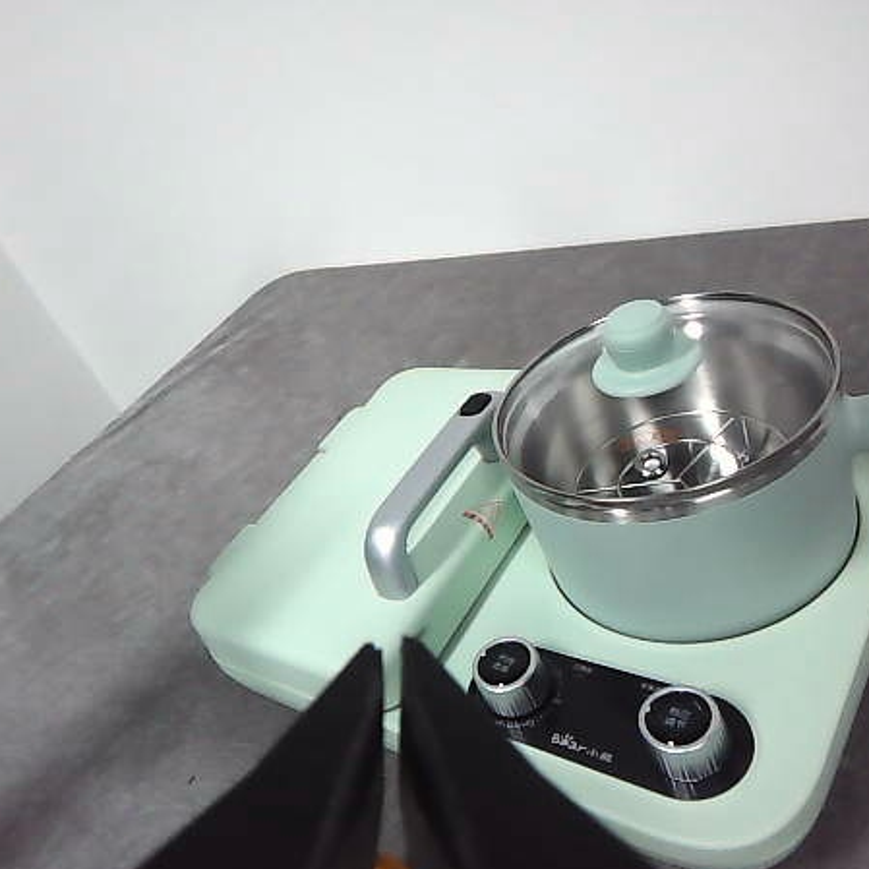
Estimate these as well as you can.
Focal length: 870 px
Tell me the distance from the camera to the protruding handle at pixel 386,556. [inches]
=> 17.7
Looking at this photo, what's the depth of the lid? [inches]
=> 15.9
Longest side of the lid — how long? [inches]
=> 5.9
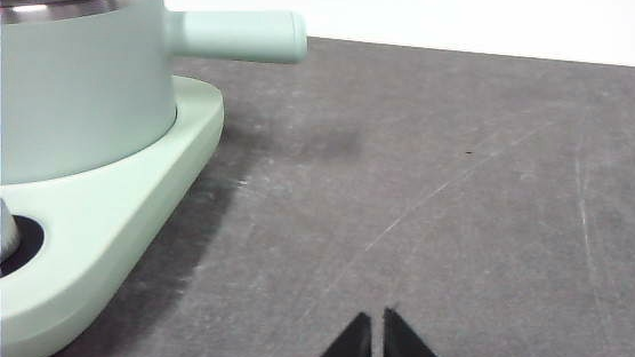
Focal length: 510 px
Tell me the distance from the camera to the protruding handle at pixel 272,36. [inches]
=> 12.3
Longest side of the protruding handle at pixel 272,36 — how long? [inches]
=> 3.2
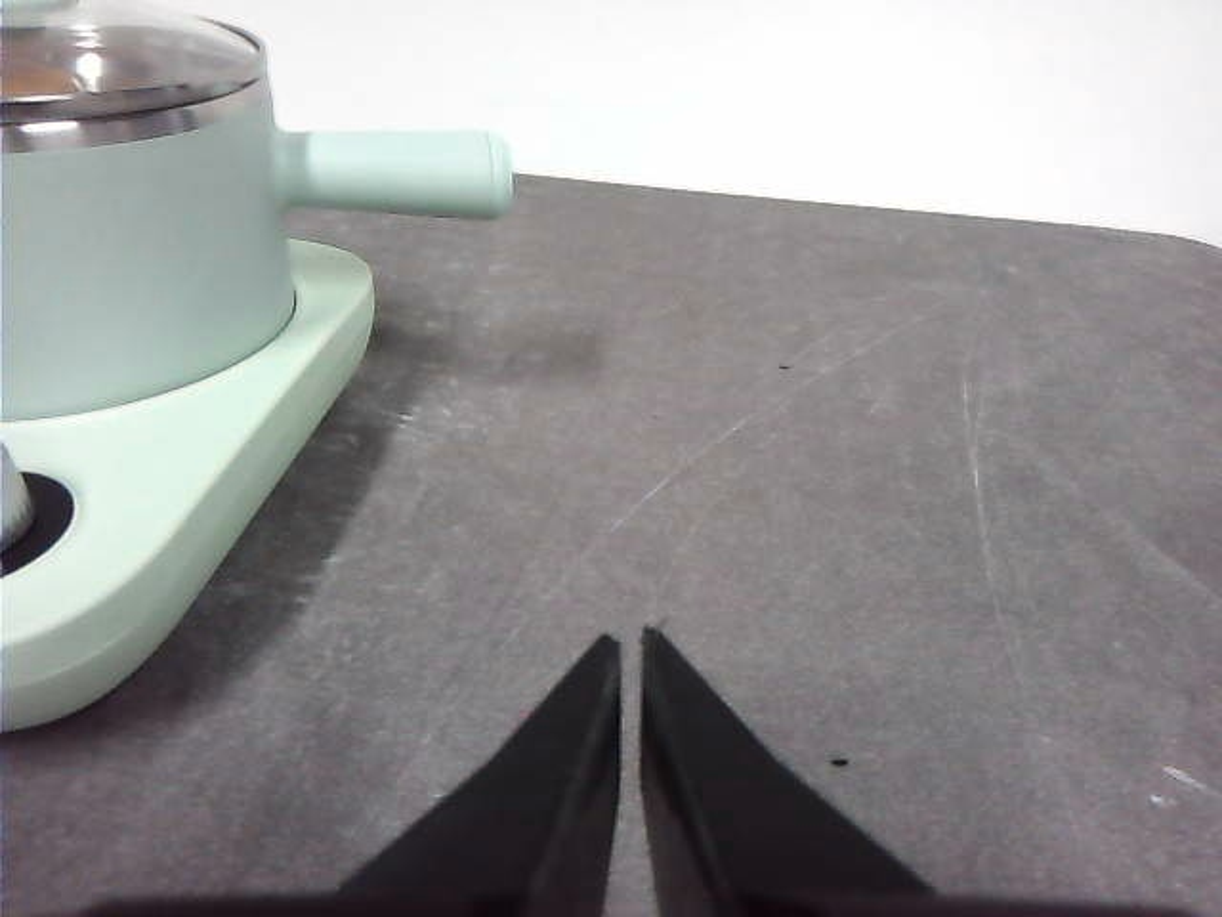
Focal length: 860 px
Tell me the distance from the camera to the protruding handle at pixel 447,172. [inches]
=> 12.3
